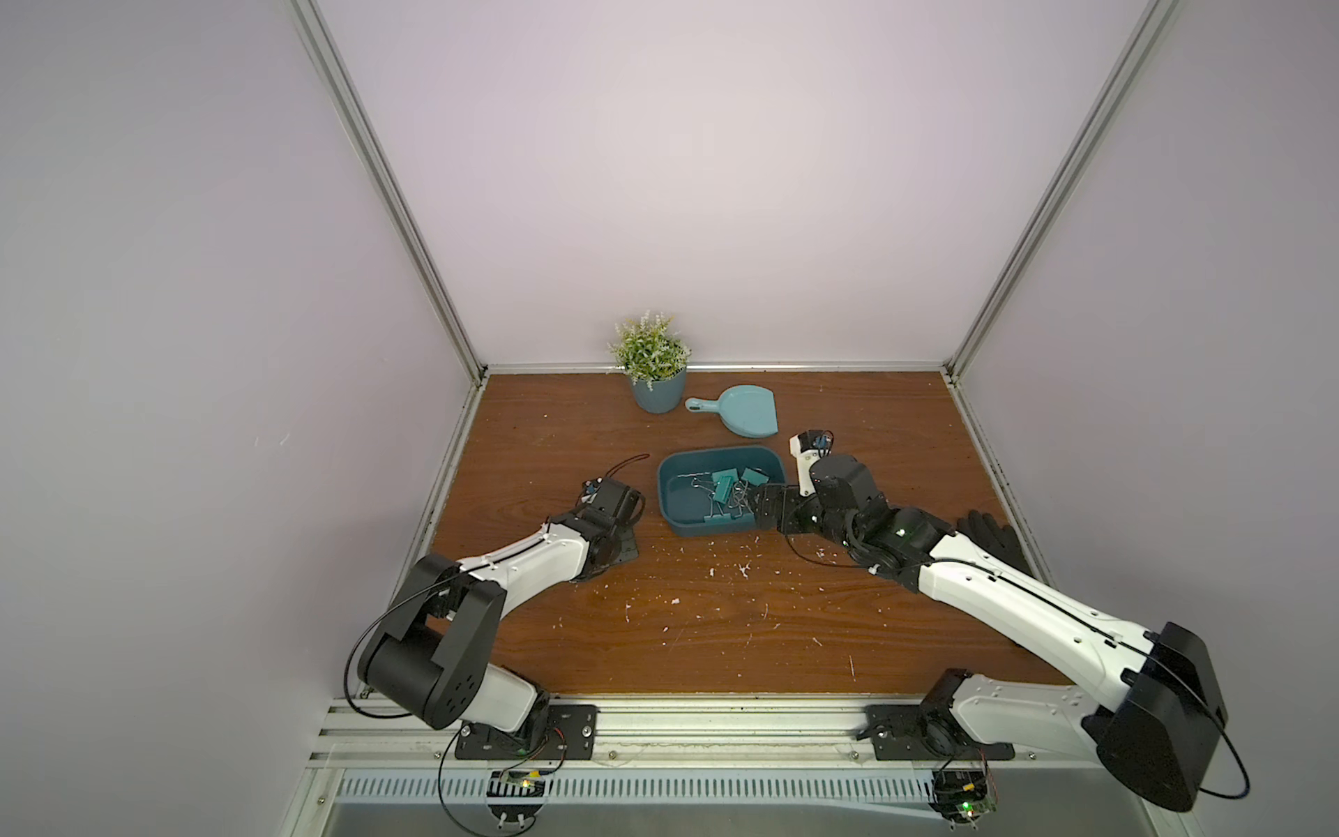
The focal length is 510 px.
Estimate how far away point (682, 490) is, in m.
1.034
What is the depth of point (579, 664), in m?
0.816
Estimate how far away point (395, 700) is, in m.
0.443
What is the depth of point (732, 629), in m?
0.847
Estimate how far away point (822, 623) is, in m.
0.850
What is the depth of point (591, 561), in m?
0.672
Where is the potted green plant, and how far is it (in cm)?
(648, 349), 102.9 cm
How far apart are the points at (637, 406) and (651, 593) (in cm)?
43.0
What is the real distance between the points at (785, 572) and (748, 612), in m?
0.101
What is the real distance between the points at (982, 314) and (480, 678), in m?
1.166
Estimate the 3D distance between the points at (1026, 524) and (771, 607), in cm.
57.0
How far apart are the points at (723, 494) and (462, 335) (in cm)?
70.6
